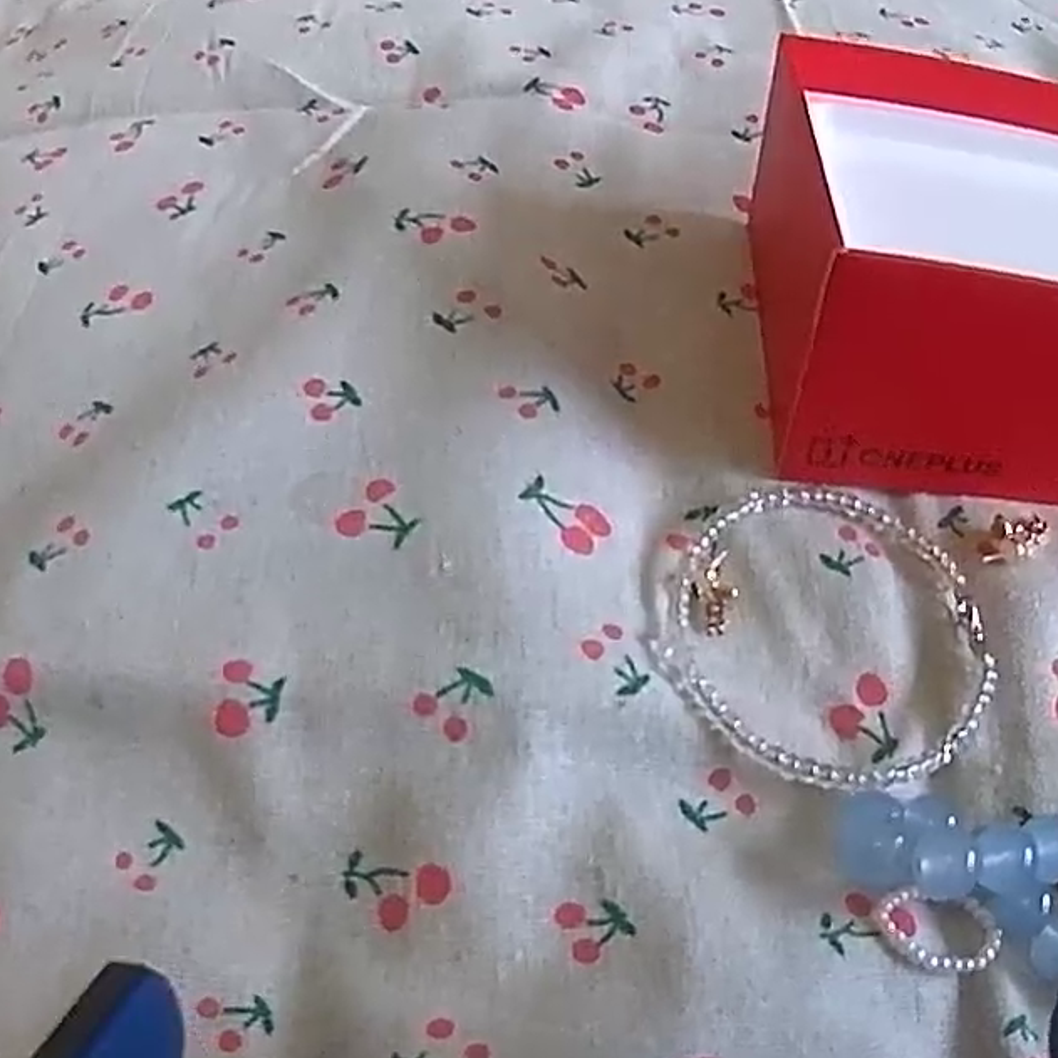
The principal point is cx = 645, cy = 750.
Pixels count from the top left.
Q1. Give me the signed offset of the jewelry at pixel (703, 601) from the camera along each of the axes x right, y down, z forward, in m.
A1. (0.018, -0.016, 0.194)

